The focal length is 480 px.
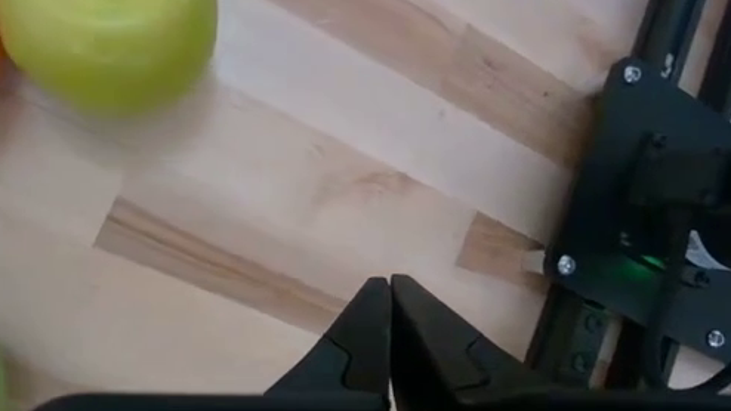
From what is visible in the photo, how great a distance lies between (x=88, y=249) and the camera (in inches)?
7.49

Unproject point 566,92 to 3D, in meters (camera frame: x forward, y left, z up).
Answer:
(0.272, -0.109, 0.062)

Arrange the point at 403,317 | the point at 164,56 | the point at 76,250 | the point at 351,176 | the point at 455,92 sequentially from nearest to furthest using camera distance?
the point at 403,317 → the point at 164,56 → the point at 76,250 → the point at 351,176 → the point at 455,92

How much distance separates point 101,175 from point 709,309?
304mm

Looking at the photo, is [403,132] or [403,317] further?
[403,132]

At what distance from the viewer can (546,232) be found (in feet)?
0.861

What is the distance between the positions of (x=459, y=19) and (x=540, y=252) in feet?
0.412

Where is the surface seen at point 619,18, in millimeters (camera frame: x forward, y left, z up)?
(287, -145, 107)

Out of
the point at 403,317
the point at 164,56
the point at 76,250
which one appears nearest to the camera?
the point at 403,317

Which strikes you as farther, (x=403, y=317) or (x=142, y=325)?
(x=142, y=325)

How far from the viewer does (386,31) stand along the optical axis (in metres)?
0.239

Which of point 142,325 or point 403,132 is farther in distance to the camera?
point 403,132

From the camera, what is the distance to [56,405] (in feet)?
0.110

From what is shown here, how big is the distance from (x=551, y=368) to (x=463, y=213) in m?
0.085

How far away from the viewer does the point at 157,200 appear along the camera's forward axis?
0.200m

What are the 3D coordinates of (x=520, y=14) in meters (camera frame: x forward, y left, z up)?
(0.265, -0.082, 0.103)

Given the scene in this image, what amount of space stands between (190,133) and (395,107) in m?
0.098

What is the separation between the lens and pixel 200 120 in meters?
0.208

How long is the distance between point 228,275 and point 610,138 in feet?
0.643

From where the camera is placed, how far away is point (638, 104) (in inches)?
9.96

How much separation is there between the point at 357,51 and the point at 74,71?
0.127m

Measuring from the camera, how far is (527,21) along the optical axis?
267 mm

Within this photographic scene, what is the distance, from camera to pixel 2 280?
17.9cm
